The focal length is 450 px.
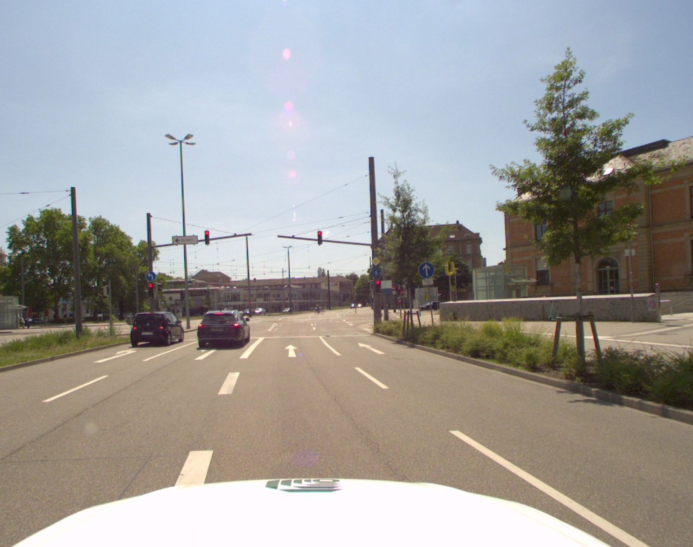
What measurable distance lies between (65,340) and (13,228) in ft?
233

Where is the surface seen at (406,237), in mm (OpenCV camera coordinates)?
(2486, -1535, 20571)

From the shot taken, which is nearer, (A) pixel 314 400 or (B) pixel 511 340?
(A) pixel 314 400

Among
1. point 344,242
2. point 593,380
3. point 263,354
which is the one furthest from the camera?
point 344,242

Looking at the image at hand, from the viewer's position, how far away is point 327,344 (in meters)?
19.0

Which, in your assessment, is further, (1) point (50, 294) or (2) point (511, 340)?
(1) point (50, 294)

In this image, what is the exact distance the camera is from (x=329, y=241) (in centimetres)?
2865

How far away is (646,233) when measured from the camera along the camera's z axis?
39.6 metres

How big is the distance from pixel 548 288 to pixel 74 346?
139ft

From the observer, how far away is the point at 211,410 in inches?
259

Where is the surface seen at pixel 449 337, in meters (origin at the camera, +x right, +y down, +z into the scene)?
(3.20, 2.08, 14.85)

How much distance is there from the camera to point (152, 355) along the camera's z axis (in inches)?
571

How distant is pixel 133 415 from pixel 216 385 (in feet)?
8.61

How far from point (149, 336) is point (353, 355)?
9.25m

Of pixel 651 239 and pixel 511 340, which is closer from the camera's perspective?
pixel 511 340

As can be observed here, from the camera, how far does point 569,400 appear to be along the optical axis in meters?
7.39

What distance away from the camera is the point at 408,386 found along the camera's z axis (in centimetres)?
860

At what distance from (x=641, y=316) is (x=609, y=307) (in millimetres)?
1491

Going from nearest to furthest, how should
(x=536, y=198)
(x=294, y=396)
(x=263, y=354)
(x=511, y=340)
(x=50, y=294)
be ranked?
(x=294, y=396) → (x=536, y=198) → (x=511, y=340) → (x=263, y=354) → (x=50, y=294)

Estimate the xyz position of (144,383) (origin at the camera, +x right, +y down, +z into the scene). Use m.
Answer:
(-4.24, 2.27, 8.92)

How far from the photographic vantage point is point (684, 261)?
38167 millimetres

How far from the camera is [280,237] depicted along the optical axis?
27978 mm

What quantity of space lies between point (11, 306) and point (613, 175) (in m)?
66.0
